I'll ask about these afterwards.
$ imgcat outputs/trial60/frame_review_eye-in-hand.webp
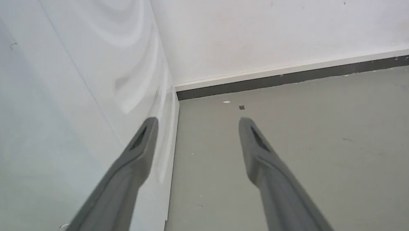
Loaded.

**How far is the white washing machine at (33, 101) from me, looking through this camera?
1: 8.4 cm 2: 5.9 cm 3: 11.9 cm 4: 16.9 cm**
4

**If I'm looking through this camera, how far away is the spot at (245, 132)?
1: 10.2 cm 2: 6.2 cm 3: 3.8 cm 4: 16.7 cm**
1

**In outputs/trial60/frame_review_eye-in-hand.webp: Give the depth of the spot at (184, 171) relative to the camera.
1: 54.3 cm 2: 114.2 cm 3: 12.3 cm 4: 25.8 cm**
1

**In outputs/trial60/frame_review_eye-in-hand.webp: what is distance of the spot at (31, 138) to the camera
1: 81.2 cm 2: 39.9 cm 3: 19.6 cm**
3

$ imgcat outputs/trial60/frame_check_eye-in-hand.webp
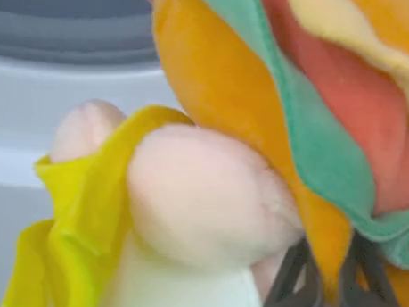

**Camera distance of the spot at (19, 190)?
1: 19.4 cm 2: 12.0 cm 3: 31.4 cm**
3

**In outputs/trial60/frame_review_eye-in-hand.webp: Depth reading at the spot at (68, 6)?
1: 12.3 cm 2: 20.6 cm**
2

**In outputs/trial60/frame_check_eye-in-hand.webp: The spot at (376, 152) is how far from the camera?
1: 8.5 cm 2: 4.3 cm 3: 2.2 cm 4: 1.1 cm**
1

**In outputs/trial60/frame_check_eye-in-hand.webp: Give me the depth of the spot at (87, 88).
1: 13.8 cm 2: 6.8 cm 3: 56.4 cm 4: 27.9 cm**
4

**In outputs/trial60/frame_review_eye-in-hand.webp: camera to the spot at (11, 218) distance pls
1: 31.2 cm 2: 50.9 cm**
1

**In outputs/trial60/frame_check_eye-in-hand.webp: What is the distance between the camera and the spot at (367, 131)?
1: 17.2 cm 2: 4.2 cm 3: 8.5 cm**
3

